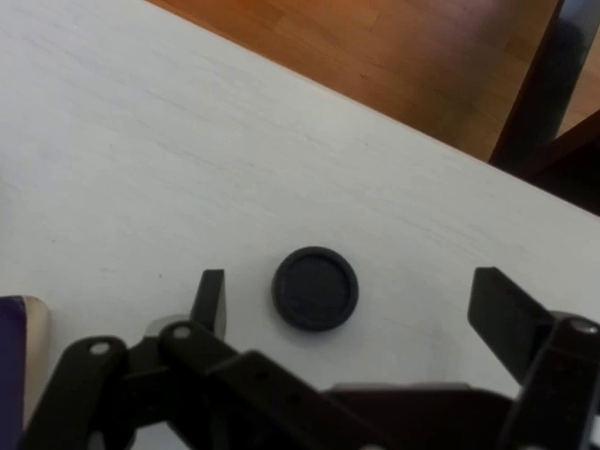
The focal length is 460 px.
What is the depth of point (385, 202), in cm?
18.5
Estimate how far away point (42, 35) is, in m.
0.19
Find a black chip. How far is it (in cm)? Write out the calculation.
Position in the image: (316, 288)
Edges: (272, 289), (358, 289)
Apparent size = 358 - 272 = 86 px
Real size ≈ 3.2 cm
Distance from the camera = focal length * real size / apparent size = 460 * 3.2 / 86 = 17.1 cm
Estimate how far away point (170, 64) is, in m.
0.19
